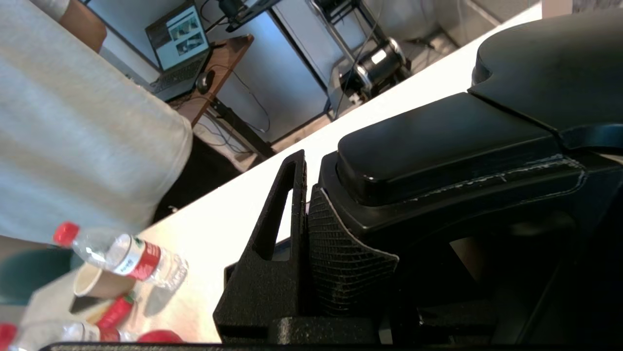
What is the true 3D distance from the surface at (350,244) to the surface at (262,104)? -> 192.4 centimeters
What is the true 3D distance from the surface at (167,31) to the surface at (160,263)? -> 115.1 centimeters
What is the true 3D distance from the surface at (310,71) to the surface at (158,179)? -> 126.9 centimeters
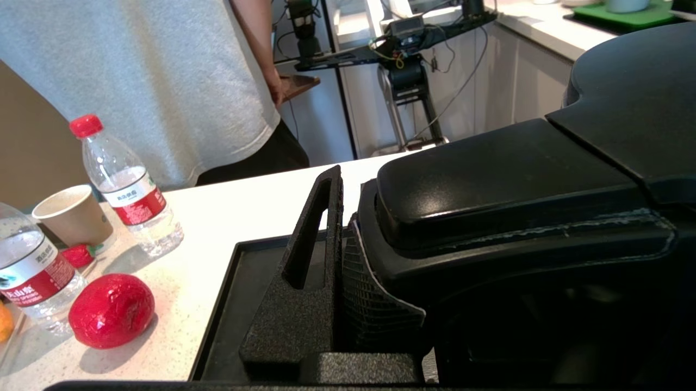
What is the true 3D distance from the surface at (50,168) to the surface at (101,359)? -> 254.8 centimeters
What is the true 3D distance from the surface at (148,188) to the surface at (58,237)? -> 22.8 centimeters
What is the true 3D distance from the surface at (180,237) to the surface at (552,85)? -> 106.2 centimeters
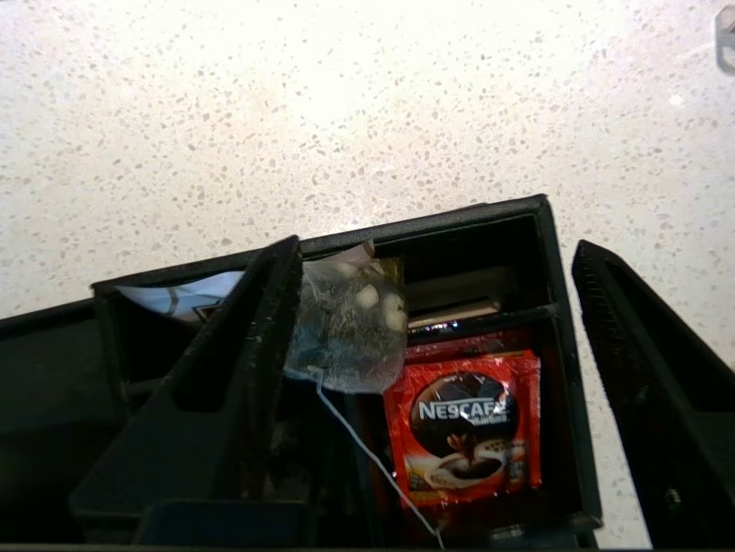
What is the true 3D distance from the surface at (581,454) to the surface at (522,403)? -> 2.8 centimeters
What is the true 3D distance from the surface at (249,212) to the surface at (637,233)? -> 21.6 centimeters
What is the true 3D distance from the surface at (592,75) to the surface at (155,49)? -> 25.5 centimeters
